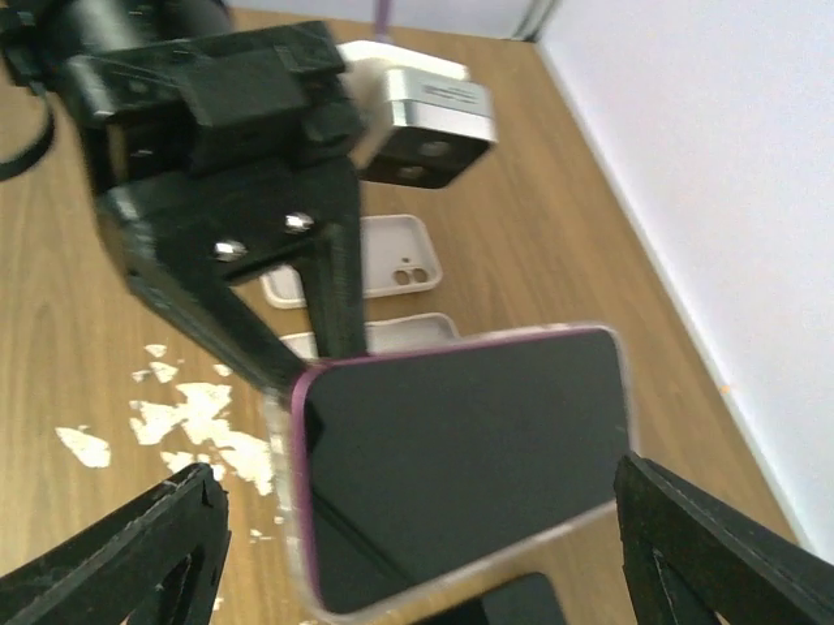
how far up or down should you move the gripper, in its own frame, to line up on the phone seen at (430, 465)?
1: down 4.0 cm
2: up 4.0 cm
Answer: 1
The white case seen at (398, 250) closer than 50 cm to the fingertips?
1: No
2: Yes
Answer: 2
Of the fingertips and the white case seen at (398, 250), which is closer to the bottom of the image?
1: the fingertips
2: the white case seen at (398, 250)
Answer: 1
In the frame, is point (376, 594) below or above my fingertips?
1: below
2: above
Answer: 1
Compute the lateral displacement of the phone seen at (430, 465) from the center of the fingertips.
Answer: Right 0.3 cm.
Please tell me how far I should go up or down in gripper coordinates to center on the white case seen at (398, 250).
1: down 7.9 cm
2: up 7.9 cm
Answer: 1
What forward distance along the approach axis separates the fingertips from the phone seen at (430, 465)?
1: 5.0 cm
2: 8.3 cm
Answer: 1
